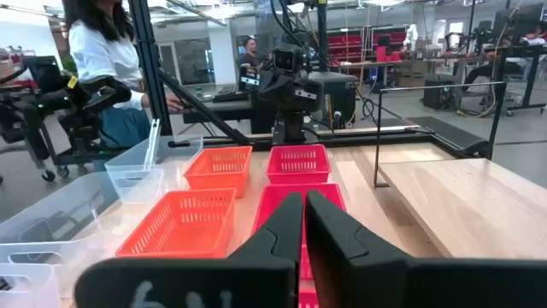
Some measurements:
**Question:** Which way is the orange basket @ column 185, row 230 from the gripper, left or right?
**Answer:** left

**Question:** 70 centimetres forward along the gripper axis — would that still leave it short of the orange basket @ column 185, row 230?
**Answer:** nope

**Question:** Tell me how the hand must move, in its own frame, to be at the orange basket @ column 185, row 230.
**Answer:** left 15.9 centimetres; down 20.9 centimetres; forward 27.0 centimetres

